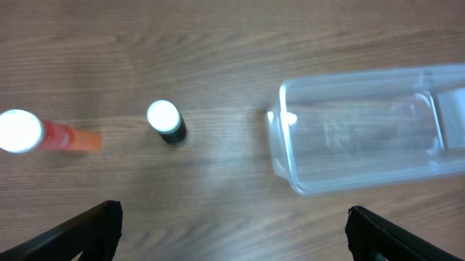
Determine how far the end effector tips are from the white cap at (22, 133). I need it in centimeters.
20.0 cm
To center the gripper on the container at (367, 126), go left or right?
right
What forward distance along the approach axis separates the fingertips from the container at (367, 126) in centimeters?
27.5 cm
